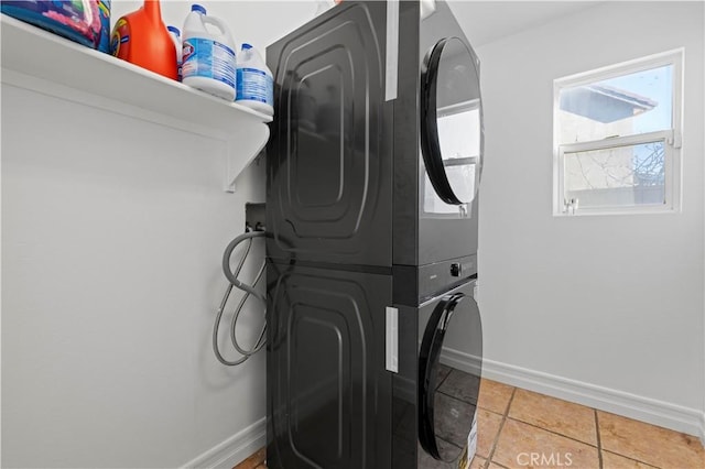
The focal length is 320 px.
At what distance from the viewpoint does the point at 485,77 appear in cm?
277

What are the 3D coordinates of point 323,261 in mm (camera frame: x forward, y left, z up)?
(1265, 117, -108)

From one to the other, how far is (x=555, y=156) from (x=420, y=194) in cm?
202

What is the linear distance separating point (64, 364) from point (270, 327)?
2.42ft

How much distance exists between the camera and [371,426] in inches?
43.7

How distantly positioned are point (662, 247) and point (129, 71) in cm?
293

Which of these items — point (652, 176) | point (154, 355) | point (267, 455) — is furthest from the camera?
point (652, 176)

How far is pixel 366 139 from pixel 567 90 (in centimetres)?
227

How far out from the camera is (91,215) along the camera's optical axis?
1.10 m

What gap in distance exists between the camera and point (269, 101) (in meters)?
1.29

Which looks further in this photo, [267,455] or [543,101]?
[543,101]

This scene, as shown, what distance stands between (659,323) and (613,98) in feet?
5.28

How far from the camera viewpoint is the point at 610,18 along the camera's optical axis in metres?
2.22

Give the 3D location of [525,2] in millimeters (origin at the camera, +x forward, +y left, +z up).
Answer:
(2297, -1265, 1690)

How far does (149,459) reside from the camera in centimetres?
128

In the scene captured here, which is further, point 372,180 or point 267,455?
point 267,455

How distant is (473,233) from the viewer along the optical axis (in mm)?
1615

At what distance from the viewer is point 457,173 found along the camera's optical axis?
120 cm

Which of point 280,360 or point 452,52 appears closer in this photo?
point 452,52

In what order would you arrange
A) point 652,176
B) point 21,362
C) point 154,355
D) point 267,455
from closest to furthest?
point 21,362 < point 154,355 < point 267,455 < point 652,176

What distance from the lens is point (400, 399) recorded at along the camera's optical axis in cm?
104

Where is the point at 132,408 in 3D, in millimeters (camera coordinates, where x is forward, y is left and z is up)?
(1229, 857, -681)

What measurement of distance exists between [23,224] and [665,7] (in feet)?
11.5
